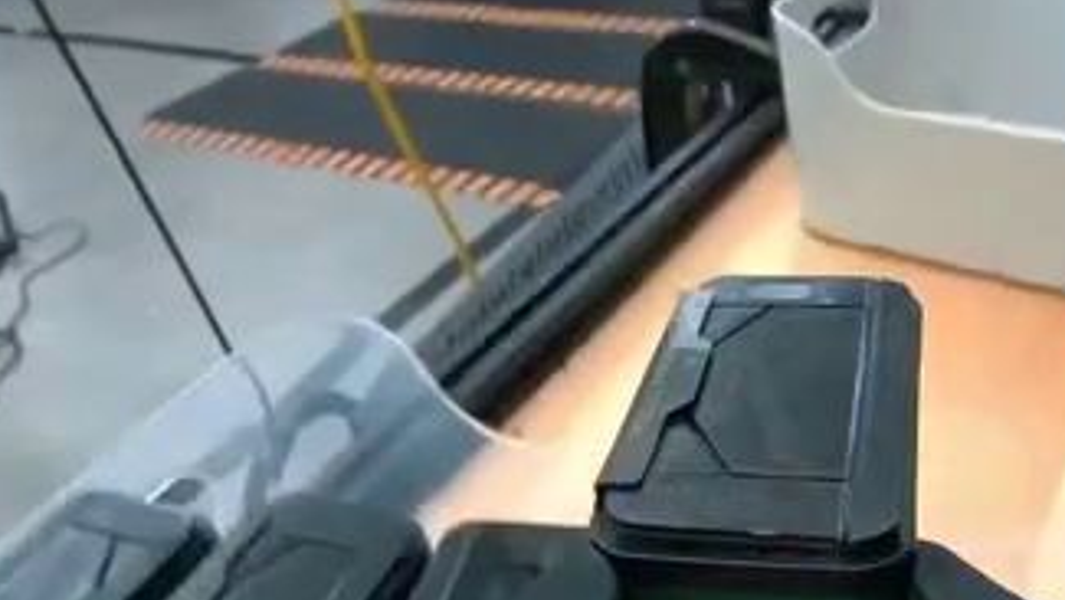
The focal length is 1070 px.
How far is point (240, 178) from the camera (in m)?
2.685
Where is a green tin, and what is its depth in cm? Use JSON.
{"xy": [755, 539], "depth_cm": 9.7}
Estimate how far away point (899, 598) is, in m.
0.095
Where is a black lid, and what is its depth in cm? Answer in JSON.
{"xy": [761, 463], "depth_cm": 10.5}
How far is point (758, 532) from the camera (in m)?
0.097
